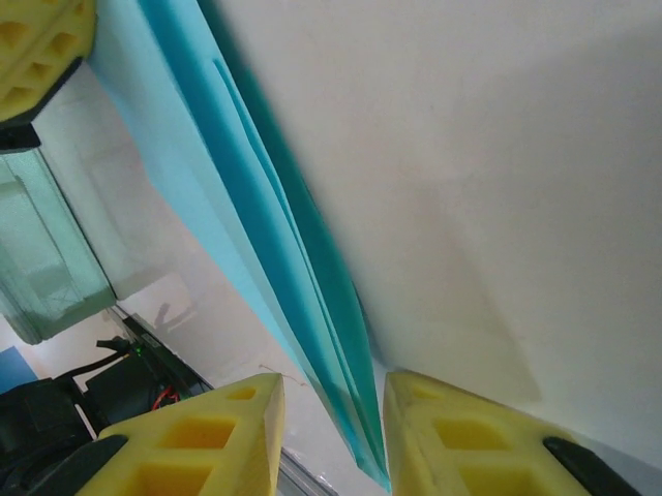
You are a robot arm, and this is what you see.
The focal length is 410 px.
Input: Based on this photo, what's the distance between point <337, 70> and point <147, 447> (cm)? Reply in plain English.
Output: They're about 6.6 centimeters apart.
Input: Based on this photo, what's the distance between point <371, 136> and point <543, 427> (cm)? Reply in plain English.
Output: They're about 5.6 centimeters apart.
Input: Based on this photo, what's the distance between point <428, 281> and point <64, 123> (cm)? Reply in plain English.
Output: They're about 25.4 centimeters apart.
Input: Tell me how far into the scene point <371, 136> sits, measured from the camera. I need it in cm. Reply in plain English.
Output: Somewhere near 6.7 centimeters.
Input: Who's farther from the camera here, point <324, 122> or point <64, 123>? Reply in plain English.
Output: My answer is point <64, 123>.
